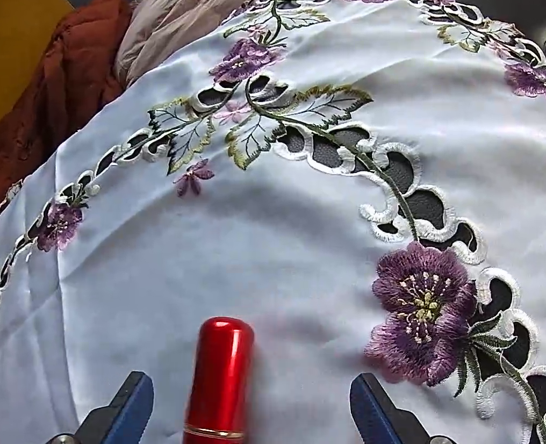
### Distance from camera: which is greater, the surface at (340, 338) or the surface at (106, 386)?
surface at (106, 386)

### Need to know how much deeper the surface at (206, 294) is than the surface at (487, 263). Answer in inches. Leave out the unit.
1.6

### which one closer to camera, the surface at (21, 149) or the surface at (275, 66)?
surface at (275, 66)

### How far does the surface at (206, 294) sit from the surface at (21, 149)? Answer in inches. Leave out the unit.
21.8

### From the viewpoint of this shot, is the surface at (301, 214) under 5 inches away?
No.

### Estimate the distance that separates the surface at (275, 66) and the surface at (106, 386). Answer in inches. Leave out the unit.
9.8

